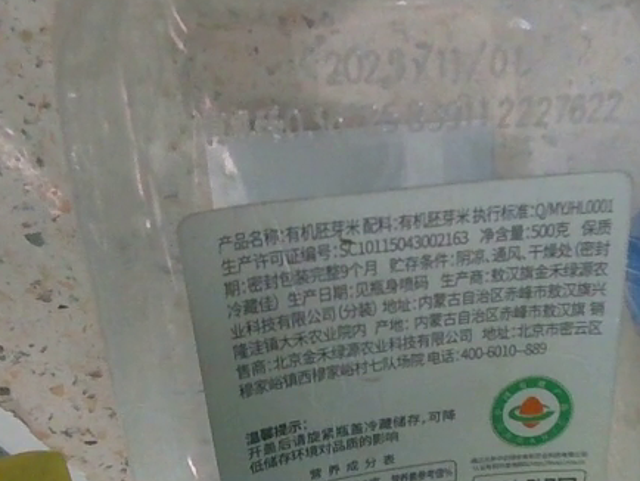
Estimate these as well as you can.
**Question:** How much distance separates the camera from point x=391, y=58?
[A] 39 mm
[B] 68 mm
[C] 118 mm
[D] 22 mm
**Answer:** [C] 118 mm

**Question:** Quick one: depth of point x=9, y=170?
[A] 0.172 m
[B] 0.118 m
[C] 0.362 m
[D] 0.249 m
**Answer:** [B] 0.118 m

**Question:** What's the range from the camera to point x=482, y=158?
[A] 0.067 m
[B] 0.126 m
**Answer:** [B] 0.126 m

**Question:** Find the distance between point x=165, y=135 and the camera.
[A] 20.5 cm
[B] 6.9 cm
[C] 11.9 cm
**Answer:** [C] 11.9 cm

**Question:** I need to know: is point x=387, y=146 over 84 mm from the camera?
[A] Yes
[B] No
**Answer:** [A] Yes

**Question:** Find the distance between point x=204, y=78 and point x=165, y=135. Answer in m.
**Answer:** 0.014 m

